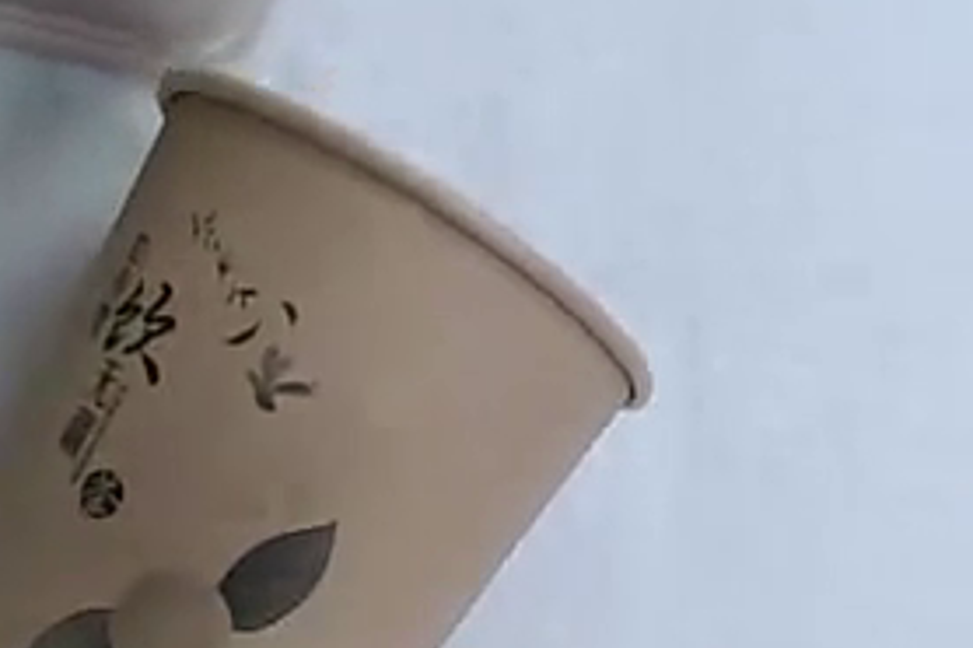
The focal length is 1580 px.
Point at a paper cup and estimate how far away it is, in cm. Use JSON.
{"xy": [323, 390], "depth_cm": 17.8}
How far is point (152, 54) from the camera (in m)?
0.24
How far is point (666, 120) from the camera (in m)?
0.26
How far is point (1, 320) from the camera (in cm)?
23.6
